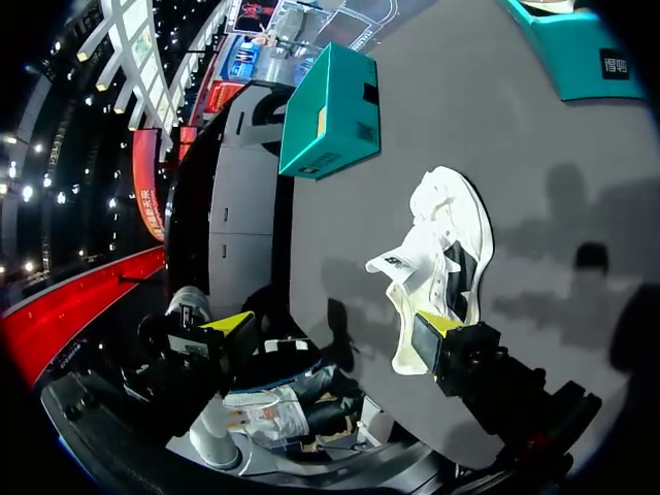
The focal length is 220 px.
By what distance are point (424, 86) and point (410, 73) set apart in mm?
61

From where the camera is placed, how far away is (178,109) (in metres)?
4.023

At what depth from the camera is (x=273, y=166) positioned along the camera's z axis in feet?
8.419

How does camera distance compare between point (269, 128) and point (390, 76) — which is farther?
point (269, 128)

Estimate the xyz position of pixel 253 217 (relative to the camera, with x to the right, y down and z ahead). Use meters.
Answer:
(-0.975, -0.244, 2.486)

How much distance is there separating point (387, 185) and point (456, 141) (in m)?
0.183

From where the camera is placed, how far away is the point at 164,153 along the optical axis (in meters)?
3.911

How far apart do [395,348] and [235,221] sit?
2.405 metres

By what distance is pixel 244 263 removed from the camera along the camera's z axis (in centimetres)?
246.3

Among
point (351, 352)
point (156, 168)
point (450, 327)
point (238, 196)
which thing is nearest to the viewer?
point (450, 327)

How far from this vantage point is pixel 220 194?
2.274m

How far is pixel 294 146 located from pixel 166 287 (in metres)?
2.471

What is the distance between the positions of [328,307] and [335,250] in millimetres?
193

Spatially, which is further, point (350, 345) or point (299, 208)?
point (299, 208)

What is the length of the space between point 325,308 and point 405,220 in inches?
17.00

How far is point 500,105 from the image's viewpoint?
204 mm

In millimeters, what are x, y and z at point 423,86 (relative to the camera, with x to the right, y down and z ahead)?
(175, -300, 331)

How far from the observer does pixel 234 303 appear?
239.7 centimetres

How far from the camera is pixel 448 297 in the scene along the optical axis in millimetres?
219

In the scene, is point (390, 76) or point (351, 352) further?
point (351, 352)

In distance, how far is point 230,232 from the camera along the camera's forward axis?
236.3cm

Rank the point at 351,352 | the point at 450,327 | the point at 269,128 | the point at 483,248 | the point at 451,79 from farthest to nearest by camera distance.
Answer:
the point at 269,128 > the point at 351,352 > the point at 451,79 > the point at 483,248 > the point at 450,327

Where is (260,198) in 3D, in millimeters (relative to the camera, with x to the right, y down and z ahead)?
(-899, -471, 2513)
